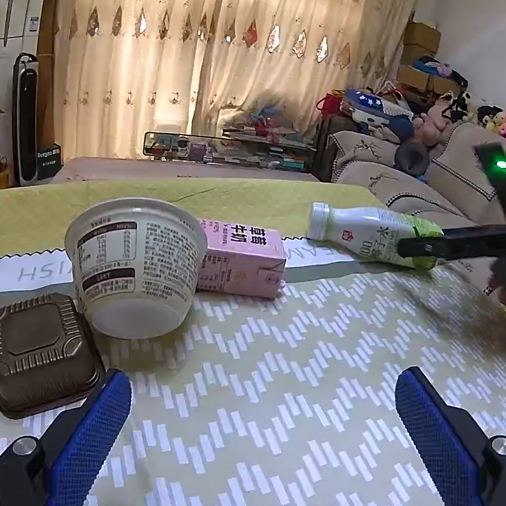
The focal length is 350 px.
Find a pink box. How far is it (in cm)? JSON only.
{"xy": [244, 259], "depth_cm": 25.6}
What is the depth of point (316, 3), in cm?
207.9
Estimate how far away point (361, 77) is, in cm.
251.3
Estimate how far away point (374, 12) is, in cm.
213.6
